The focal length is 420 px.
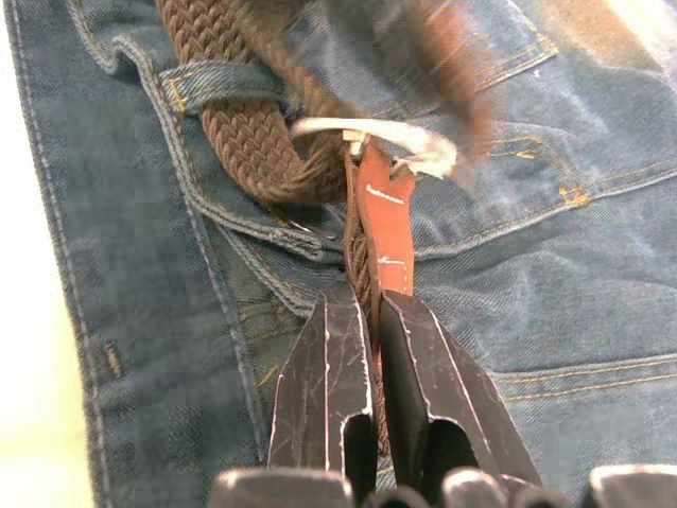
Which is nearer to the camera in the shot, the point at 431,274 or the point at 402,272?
the point at 402,272

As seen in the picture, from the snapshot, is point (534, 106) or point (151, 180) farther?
point (534, 106)

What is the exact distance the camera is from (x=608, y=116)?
0.240m

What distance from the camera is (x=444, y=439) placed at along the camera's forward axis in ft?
0.200

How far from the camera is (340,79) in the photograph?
18.6cm

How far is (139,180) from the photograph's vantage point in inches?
5.73

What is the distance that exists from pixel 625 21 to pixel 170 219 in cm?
32.1

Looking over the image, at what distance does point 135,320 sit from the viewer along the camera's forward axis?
129mm

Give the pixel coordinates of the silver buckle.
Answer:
(408,136)

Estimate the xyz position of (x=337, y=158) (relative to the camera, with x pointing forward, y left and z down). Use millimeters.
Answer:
(115, 0, -26)

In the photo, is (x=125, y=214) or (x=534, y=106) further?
(x=534, y=106)

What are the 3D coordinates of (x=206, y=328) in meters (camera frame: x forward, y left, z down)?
(0.133, 0.042, 0.024)

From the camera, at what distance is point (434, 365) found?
0.225ft

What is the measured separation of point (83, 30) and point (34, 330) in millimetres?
116

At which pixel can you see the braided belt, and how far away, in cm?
(248, 130), 14.0 cm

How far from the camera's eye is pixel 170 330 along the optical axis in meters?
0.131

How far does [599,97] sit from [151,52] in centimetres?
24.3

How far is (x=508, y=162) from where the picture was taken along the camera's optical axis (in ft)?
0.658
